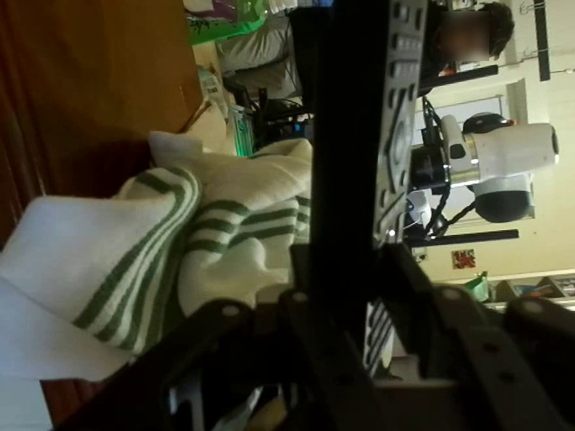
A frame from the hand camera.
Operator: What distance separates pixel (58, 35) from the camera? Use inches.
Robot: The camera is 10.7 in from pixel (58, 35).
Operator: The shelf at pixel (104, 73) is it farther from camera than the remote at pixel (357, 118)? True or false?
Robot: true
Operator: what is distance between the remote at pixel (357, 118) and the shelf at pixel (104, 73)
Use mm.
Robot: Estimated: 240 mm.
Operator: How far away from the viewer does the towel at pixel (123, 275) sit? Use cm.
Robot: Estimated at 20.4 cm.
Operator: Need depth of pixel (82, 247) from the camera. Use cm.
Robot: Roughly 19.4 cm from the viewpoint.
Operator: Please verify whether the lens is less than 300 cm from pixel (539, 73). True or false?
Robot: true
